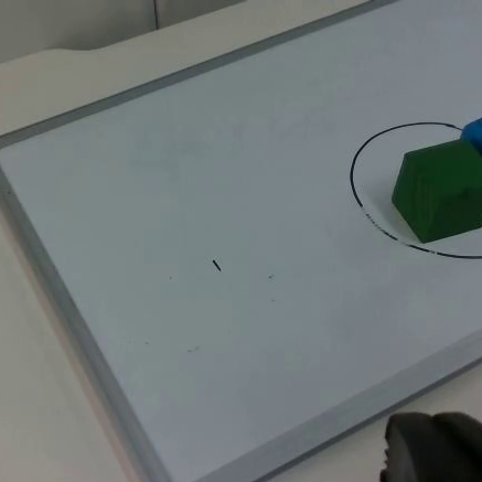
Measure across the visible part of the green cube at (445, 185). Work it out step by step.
Real size ≈ 6.6 cm
Opposite edges: (435, 146), (458, 232)
Apparent size = sqrt((458 - 435)^2 + (232 - 146)^2) = 89 px
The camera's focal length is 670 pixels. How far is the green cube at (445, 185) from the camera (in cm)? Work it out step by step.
Distance = focal length * real size / apparent size = 670 * 6.6 / 89 = 49.7 cm
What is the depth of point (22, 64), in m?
0.71
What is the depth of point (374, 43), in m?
0.69
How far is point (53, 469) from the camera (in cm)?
41.3
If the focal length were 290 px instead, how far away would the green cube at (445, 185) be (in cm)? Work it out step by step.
Distance = focal length * real size / apparent size = 290 * 6.6 / 89 = 21.5 cm
